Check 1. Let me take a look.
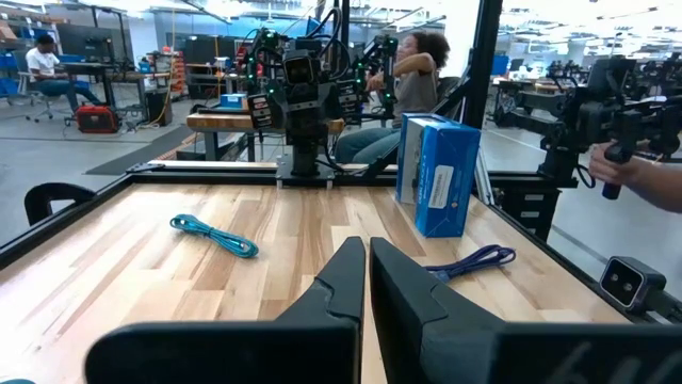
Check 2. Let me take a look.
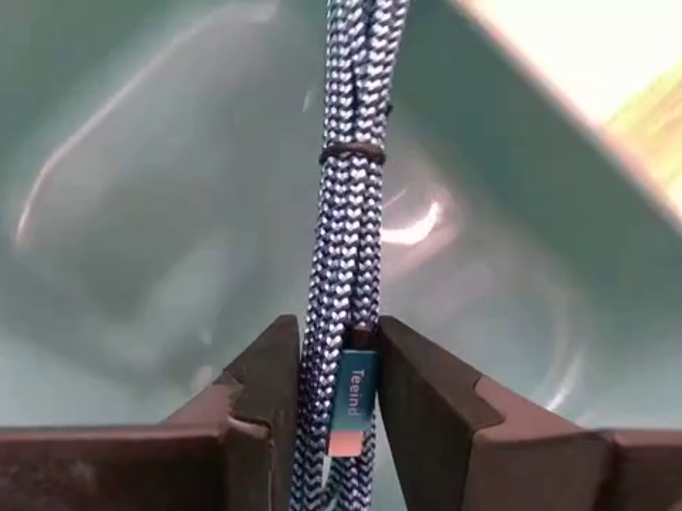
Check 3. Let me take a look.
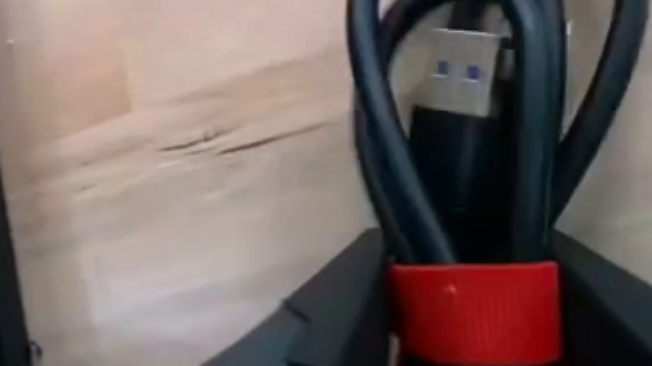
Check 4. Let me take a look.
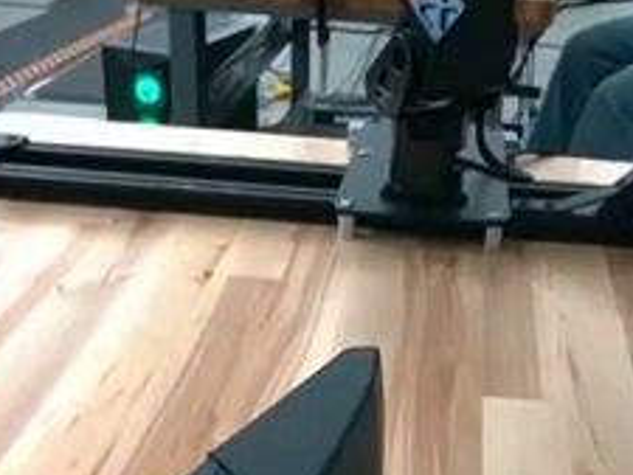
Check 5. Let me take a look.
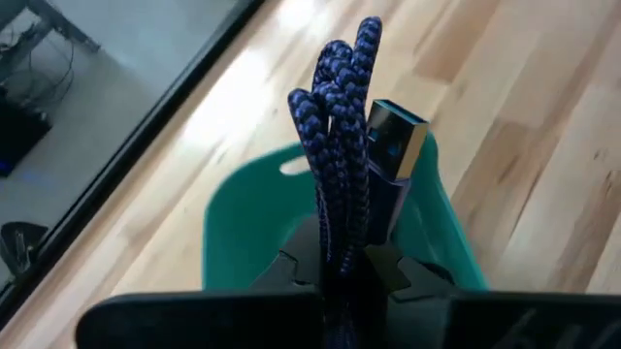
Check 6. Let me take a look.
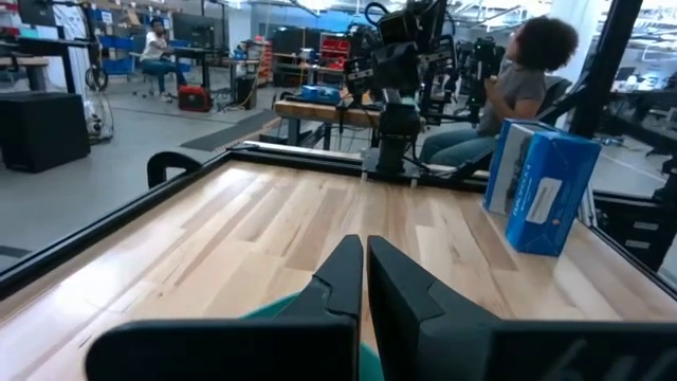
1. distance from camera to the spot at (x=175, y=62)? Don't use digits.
seventeen feet
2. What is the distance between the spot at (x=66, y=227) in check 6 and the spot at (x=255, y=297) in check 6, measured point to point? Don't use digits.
seven feet
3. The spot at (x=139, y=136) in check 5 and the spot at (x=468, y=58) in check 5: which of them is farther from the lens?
the spot at (x=139, y=136) in check 5
